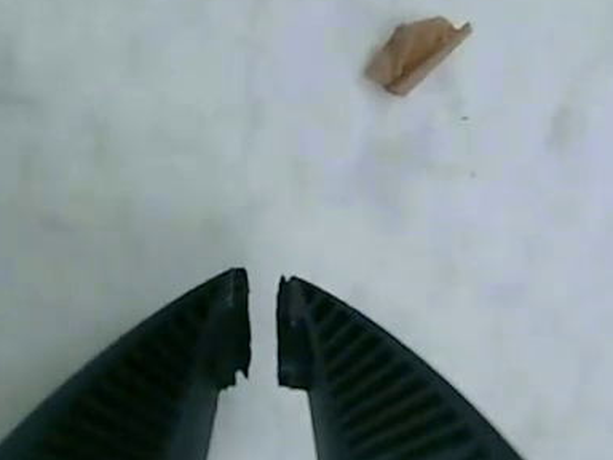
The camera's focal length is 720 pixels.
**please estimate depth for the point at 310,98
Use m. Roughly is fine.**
0.16 m

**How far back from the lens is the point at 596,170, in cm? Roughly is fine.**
16 cm

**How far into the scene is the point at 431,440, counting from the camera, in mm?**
97 mm

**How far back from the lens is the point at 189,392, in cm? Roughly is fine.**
11 cm

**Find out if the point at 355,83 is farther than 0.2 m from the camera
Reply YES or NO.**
NO

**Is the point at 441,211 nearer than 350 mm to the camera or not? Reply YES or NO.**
YES

